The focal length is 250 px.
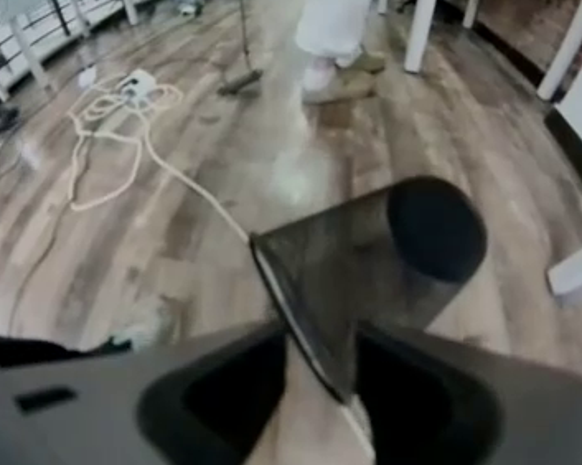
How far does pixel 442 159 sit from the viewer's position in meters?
0.561

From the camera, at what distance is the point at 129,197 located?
56.5 centimetres

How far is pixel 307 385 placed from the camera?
0.356 m

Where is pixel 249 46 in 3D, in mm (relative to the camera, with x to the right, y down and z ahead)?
(-226, -911, 1028)

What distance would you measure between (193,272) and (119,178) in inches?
14.96

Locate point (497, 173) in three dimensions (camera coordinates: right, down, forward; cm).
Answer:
(55.5, -14.6, 52.4)

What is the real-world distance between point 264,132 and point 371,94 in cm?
40.3

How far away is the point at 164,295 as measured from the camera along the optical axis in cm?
43.9

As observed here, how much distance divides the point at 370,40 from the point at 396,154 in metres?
0.933

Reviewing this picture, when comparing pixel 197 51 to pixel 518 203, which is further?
pixel 197 51

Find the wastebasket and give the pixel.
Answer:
(381,256)

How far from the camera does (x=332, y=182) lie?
1.790ft

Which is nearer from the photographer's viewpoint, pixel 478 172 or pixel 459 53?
pixel 478 172

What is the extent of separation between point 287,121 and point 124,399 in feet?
2.368

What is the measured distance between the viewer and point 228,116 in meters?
0.707

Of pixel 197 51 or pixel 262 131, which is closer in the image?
pixel 262 131

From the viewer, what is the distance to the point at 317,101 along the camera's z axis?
0.699 meters

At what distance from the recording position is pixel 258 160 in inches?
23.45
